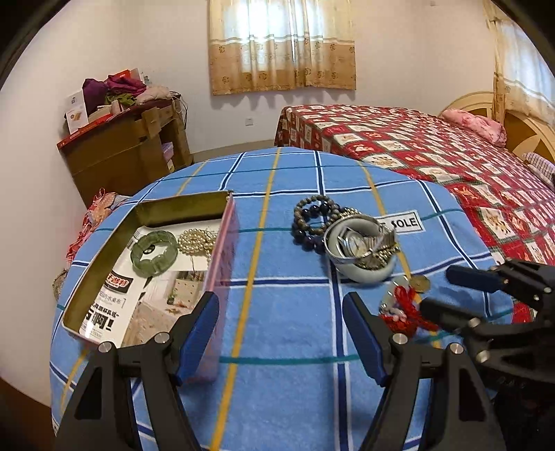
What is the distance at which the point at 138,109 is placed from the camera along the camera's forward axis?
2.546 feet

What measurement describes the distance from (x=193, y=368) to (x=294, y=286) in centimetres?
13.1

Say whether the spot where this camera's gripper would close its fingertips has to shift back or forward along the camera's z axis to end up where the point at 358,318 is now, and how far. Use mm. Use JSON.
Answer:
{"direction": "back", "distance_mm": 39}

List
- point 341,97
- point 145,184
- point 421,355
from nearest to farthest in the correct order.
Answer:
point 421,355
point 145,184
point 341,97

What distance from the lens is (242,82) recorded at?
1.62 meters

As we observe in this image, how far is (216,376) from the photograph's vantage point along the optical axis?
0.13 meters

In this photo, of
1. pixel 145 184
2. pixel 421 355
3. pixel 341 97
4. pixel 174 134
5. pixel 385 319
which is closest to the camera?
pixel 421 355

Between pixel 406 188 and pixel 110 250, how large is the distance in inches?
15.85

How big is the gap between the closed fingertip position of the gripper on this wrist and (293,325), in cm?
4.8

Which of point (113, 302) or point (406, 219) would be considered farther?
point (406, 219)

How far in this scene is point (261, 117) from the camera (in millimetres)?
1965

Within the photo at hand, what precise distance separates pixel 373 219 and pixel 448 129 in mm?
1411

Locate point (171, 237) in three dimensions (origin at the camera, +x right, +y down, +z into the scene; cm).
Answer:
(-12.9, -0.2, 23.2)

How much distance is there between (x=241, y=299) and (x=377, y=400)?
0.14 meters

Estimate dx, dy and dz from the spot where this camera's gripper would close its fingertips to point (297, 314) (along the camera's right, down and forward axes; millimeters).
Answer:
(14, 28, 39)

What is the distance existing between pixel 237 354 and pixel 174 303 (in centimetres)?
8.1

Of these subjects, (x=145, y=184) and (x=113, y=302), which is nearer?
(x=113, y=302)

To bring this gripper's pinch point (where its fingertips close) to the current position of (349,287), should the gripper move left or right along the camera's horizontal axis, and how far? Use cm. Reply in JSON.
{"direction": "right", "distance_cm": 6.4}

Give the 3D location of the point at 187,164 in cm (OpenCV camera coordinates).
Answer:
(-90.4, -72.4, 185.5)

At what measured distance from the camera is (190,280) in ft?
0.66

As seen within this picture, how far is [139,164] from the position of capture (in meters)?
0.94

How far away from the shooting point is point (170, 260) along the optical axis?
0.709 ft

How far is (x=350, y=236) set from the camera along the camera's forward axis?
202 millimetres

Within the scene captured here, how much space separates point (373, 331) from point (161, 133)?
6.491 ft

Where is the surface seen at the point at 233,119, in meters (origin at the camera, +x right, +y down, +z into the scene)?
(-0.481, -1.234, 1.919)

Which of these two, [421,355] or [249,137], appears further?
[249,137]

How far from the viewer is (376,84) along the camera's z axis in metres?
1.78
